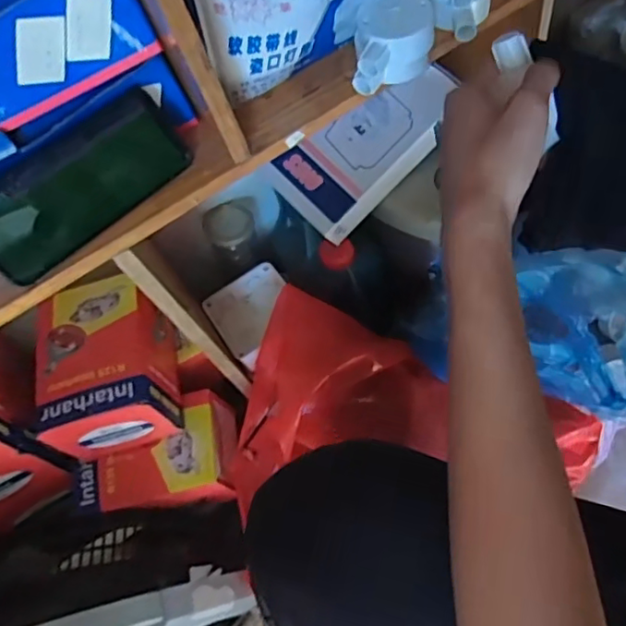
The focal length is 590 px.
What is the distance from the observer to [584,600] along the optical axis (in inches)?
9.59

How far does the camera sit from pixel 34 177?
18.28 inches

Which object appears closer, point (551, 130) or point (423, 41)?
point (551, 130)

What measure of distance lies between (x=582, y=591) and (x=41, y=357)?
2.102 feet

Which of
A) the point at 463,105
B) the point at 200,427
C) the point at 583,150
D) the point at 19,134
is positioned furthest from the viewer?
the point at 200,427

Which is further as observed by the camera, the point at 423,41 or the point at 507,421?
the point at 423,41

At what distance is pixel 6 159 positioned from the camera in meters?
0.446

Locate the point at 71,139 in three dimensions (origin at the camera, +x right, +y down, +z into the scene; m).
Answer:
(-0.179, -0.134, 0.460)

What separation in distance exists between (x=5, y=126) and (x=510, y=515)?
1.349ft

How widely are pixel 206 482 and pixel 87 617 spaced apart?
0.176 meters

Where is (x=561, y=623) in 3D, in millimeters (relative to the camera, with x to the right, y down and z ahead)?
(98, 119, 236)

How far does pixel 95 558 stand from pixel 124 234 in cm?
40.3

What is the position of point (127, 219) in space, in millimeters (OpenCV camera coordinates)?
(-148, -81, 502)

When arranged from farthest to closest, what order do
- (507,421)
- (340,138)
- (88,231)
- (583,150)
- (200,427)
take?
(200,427), (340,138), (88,231), (583,150), (507,421)

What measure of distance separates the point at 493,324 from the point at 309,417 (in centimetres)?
51.1

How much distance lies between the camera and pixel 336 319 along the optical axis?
2.500 feet

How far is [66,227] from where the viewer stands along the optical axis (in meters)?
0.487

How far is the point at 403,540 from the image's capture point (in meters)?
0.339

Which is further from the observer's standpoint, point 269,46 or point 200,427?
point 200,427

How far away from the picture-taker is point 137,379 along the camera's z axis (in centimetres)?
68.5

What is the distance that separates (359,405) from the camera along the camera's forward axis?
75.0 cm

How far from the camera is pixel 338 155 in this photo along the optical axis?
2.158 ft

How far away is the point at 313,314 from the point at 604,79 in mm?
462
